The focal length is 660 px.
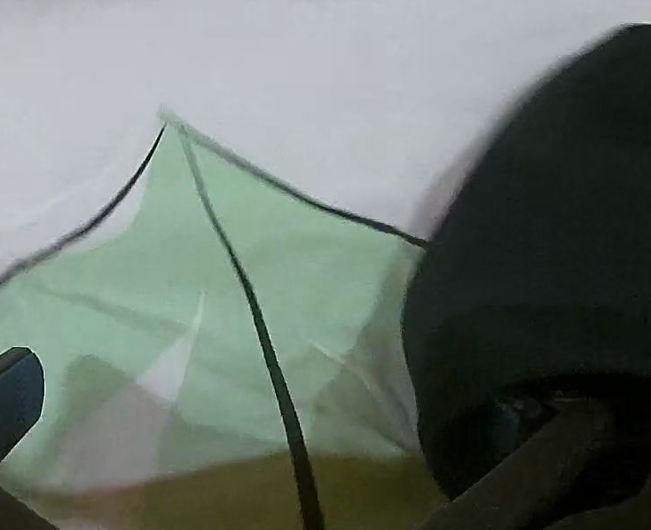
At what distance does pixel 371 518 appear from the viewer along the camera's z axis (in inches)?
5.14

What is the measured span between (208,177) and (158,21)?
59 mm

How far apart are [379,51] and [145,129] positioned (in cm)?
8.3

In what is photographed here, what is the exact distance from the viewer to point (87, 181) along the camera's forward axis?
17.7 cm

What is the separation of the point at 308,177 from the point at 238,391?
7.1 centimetres

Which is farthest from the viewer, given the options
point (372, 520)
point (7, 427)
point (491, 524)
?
point (372, 520)

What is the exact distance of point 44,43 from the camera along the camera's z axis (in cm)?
19.0

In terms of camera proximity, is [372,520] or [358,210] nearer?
[372,520]

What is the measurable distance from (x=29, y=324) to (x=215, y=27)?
0.113m

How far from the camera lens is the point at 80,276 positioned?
160 mm

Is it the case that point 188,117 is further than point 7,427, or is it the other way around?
point 188,117

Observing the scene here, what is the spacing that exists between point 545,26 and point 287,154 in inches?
4.69

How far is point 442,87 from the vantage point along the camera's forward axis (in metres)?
0.216

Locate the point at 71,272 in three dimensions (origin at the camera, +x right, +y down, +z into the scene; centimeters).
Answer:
(-6.5, 0.3, 16.0)

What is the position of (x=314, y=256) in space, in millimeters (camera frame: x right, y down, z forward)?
(-3, -2, 176)

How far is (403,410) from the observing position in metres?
0.150

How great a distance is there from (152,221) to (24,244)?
3.6 cm

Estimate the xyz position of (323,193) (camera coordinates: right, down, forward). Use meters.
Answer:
(-0.001, -0.020, 0.189)

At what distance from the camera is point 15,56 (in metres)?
0.186

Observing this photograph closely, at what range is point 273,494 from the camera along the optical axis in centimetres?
13.2

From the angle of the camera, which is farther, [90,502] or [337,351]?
[337,351]

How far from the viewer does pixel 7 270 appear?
0.157 m

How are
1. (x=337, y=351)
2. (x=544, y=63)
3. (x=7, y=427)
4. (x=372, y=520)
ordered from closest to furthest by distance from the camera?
(x=7, y=427) < (x=372, y=520) < (x=337, y=351) < (x=544, y=63)
